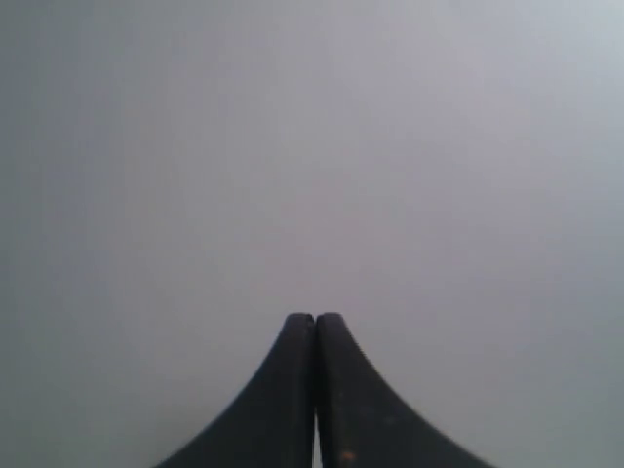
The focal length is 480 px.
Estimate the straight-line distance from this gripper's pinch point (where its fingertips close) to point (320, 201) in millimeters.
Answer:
286

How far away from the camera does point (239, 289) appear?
403 millimetres

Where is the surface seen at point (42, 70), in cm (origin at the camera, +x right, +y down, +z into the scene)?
(-23.0, -12.4, 41.7)

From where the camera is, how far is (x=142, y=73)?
41.3 centimetres

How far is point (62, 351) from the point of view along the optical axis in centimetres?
40.9

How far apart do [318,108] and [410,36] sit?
0.319 ft

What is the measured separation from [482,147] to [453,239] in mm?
79

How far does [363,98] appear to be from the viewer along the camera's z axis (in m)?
0.403

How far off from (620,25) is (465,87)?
13.4 centimetres

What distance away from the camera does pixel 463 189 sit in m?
0.397

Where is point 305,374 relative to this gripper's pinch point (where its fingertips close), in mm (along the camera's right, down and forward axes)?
(-2, -5, -33)

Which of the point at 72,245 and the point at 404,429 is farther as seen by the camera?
the point at 72,245

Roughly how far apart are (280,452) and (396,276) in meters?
0.344

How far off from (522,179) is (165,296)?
1.021 ft

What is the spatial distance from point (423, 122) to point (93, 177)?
11.15 inches

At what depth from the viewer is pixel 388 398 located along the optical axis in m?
0.078

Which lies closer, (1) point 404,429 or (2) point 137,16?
(1) point 404,429

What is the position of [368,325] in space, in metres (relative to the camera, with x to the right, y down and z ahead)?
(0.048, 0.091, 0.398)

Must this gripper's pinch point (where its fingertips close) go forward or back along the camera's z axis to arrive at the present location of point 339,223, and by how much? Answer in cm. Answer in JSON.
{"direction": "forward", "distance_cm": 28.1}

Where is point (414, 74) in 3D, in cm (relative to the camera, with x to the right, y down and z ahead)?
(8.7, -11.7, 40.2)

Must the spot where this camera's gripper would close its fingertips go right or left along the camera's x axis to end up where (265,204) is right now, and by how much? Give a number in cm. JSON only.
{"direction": "left", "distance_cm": 3.9}

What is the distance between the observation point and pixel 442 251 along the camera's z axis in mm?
397

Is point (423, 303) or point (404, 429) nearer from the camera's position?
point (404, 429)

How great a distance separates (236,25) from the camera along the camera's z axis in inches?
16.18

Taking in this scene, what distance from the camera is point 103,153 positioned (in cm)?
41.3
